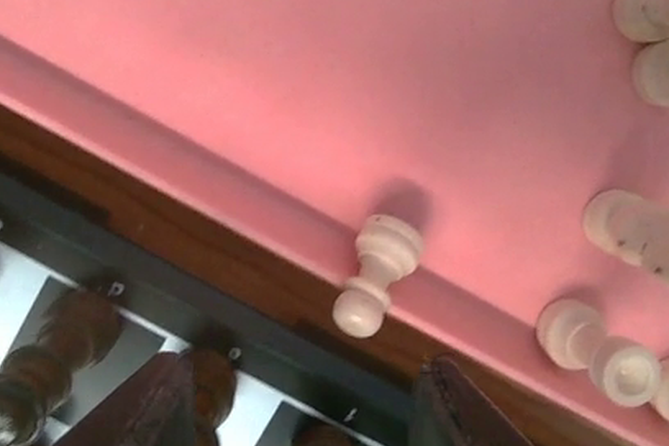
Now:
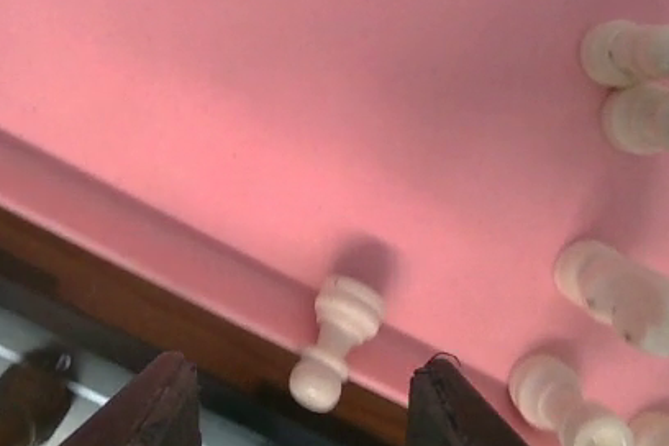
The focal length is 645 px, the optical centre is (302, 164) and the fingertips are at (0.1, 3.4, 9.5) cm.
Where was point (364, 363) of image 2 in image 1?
[401, 299]
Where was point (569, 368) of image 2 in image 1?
[596, 311]
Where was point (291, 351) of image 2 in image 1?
[332, 284]
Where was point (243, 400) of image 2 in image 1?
[284, 334]
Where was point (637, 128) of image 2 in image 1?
[666, 80]
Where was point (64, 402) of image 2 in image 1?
[116, 326]
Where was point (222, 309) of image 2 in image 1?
[268, 241]
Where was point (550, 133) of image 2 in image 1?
[582, 87]
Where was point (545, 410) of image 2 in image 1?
[573, 349]
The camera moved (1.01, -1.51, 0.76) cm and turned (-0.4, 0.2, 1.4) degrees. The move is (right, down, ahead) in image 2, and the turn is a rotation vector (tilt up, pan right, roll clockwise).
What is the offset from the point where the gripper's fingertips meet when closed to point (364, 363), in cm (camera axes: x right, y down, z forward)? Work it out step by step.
In image 1: (401, 299)
Lens distortion: small
Corrected for the turn = (401, 299) rotated by (0.4, -0.2, -1.4) degrees = (402, 292)
Shift in y = 292 - 363 = -71 px
Pixels from centre = 292 - 164 = 128 px
Depth = (focal length * move down - pixels from centre * move ahead) / shift = (645 * (-1.51) - 128 * 0.76) / (-71) = (-973.95 - 97.28) / (-71) = -1071.23 / (-71) = 15.1 cm
Right of the camera = (x - centre x) * depth / focal length = (364 - 302) * 15.1 / 645 = 1.5 cm
Down from the camera = (y - centre y) * depth / focal length = (363 - 164) * 15.1 / 645 = 4.7 cm
From the fingertips = (right, down, depth) - fingertips = (1.5, 4.7, 15.1) - (0.1, 3.4, 9.5) = (1.4, 1.3, 5.6) cm
Between the fingers? no
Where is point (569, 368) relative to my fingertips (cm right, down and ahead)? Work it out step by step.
In image 1: (596, 311)
Lens distortion: small
Corrected for the turn = (596, 311) rotated by (0.4, -0.2, -1.4) degrees = (596, 299)
Shift in y = 299 - 368 = -69 px
Pixels from centre = 299 - 164 = 135 px
Depth = (focal length * move down - pixels from centre * move ahead) / shift = (645 * (-1.51) - 135 * 0.76) / (-69) = (-973.95 - 102.6) / (-69) = -1076.55 / (-69) = 15.6 cm
Right of the camera = (x - centre x) * depth / focal length = (569 - 302) * 15.6 / 645 = 6.5 cm
Down from the camera = (y - centre y) * depth / focal length = (368 - 164) * 15.6 / 645 = 4.9 cm
From the fingertips = (right, down, depth) - fingertips = (6.5, 4.9, 15.6) - (0.1, 3.4, 9.5) = (6.4, 1.5, 6.1) cm
Between the fingers? no
